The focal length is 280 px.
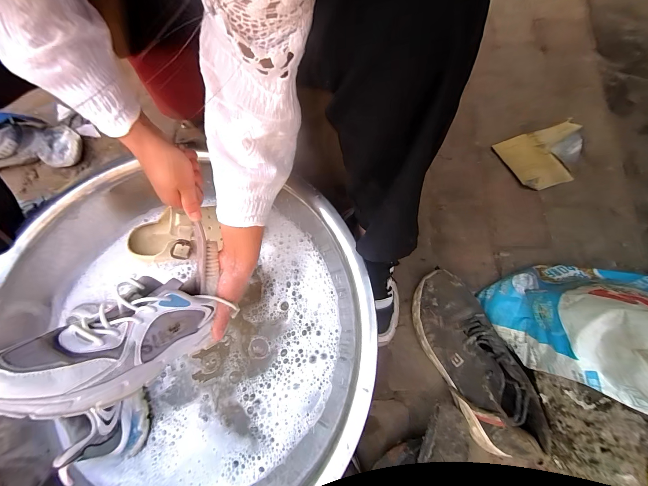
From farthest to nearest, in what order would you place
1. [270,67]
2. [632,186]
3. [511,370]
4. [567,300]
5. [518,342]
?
[632,186]
[518,342]
[511,370]
[567,300]
[270,67]

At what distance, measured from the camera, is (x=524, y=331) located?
0.46 meters

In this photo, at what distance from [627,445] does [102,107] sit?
685 millimetres

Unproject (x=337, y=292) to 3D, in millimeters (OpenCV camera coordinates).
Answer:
(25, 89, 496)

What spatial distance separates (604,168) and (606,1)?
561 mm

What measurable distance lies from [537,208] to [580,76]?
413 mm

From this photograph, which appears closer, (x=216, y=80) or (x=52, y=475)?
(x=216, y=80)

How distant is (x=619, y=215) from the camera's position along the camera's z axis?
562 millimetres

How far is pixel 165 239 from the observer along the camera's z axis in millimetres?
549

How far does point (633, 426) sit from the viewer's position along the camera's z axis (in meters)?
0.32

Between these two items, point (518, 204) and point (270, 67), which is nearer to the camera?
point (270, 67)

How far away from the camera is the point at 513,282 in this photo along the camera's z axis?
0.49 meters

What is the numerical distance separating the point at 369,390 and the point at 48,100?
103.9cm

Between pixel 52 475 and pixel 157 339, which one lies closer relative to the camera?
pixel 157 339

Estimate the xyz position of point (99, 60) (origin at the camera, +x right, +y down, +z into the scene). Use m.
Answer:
(-0.239, -0.194, 0.294)

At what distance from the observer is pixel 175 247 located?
1.562 feet

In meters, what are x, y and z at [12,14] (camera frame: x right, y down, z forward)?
(-0.276, -0.202, 0.245)

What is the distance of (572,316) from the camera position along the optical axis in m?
0.35

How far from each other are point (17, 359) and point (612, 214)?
0.94m

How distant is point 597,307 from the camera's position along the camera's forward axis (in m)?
0.32

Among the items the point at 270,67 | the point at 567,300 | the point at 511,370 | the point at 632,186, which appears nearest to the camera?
the point at 270,67

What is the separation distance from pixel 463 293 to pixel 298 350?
30.8 cm

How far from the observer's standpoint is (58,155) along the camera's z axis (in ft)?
2.18
